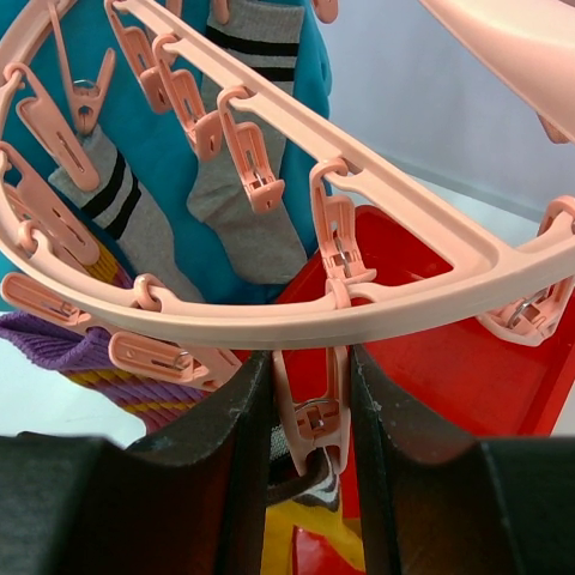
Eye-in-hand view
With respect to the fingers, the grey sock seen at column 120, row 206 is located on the left.
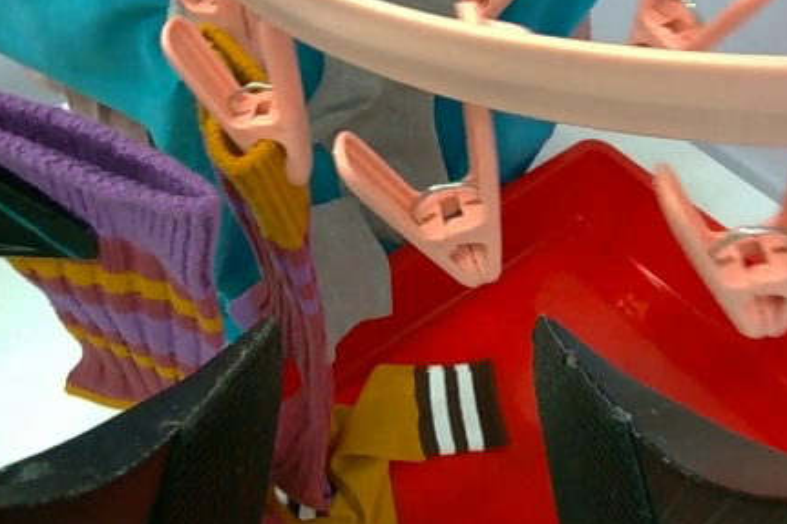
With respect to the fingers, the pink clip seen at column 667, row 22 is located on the right.
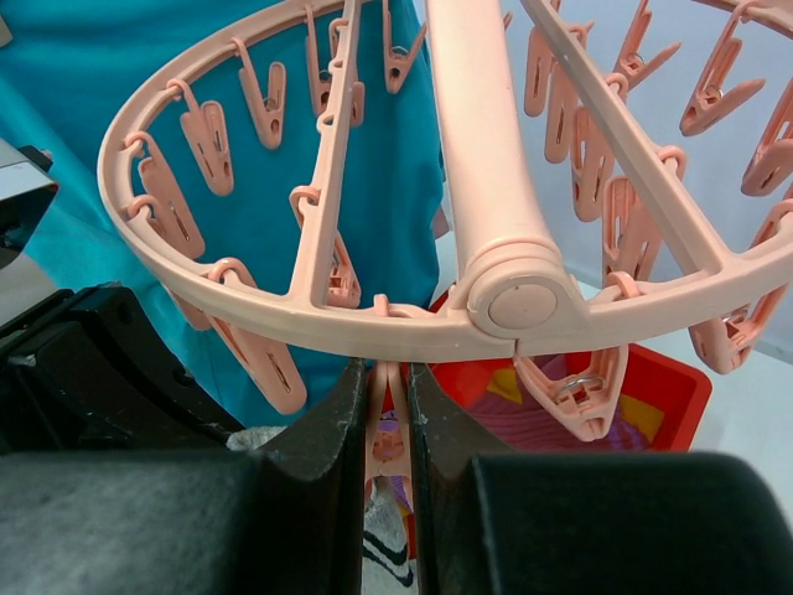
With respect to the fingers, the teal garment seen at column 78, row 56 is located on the left.
